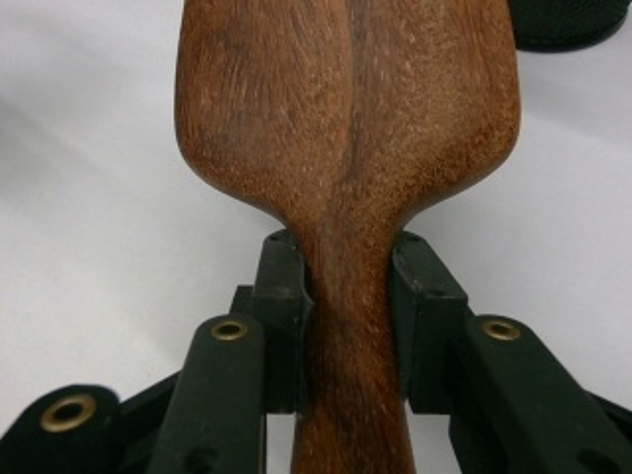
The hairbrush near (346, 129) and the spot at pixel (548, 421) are 2.3 inches apart.
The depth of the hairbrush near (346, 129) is 3.3 inches.
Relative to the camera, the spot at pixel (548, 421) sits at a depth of 2.0 inches.
